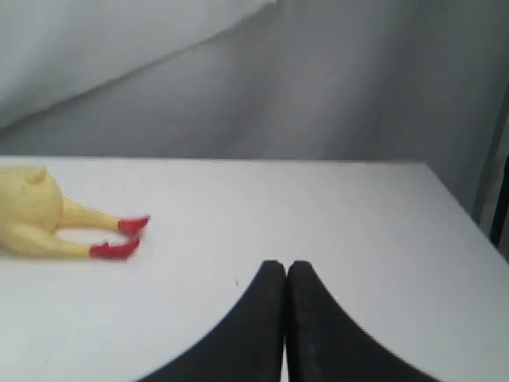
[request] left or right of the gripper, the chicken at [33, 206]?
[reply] Looks like left.
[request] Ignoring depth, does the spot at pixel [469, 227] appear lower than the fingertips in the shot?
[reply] No.
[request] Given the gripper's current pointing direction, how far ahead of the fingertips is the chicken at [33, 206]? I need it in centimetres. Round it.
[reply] The chicken at [33, 206] is 32 cm ahead.
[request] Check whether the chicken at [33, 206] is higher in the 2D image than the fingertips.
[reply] Yes.
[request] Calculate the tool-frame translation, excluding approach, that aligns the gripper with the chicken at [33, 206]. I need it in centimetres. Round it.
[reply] Go 25 cm to the left and 10 cm down.
